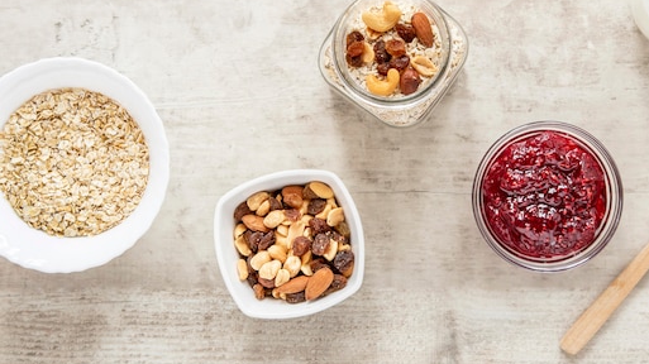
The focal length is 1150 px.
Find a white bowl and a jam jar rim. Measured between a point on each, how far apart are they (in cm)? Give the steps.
White bowl: at (232, 254), depth ≈ 76.9 cm
Jam jar rim: at (610, 195), depth ≈ 77.4 cm
Difference in the image plane ≈ 25.8 cm
Depth difference = 77.4 - 76.9 = 0.5 cm
Total distance = √(difference in the image plane² + depth difference²) = √(25.8² + 0.5²) = 25.8 cm
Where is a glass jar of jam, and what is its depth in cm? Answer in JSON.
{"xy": [547, 196], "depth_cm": 74.7}
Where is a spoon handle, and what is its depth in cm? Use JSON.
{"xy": [625, 282], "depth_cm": 80.4}
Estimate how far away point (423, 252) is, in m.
0.814
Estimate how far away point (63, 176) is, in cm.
77.2
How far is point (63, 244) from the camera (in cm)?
77.2
